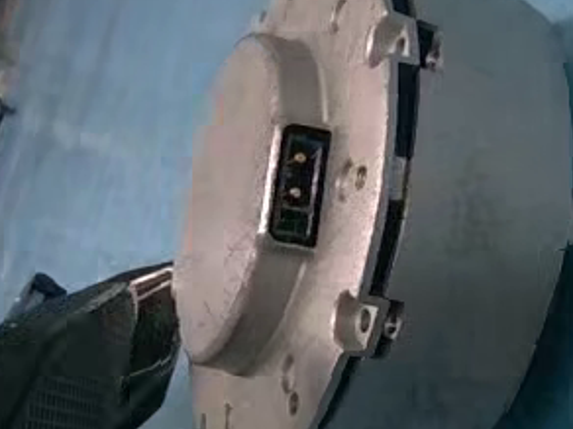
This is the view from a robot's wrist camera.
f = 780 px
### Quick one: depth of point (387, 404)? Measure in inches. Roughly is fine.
4in.

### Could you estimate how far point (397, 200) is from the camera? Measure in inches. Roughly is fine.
4in.

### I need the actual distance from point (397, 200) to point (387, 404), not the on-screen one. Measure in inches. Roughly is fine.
1in.

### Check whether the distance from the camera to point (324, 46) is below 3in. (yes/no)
No.

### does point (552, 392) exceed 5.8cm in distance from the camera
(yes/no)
Yes.

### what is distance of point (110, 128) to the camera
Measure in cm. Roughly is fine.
40cm.

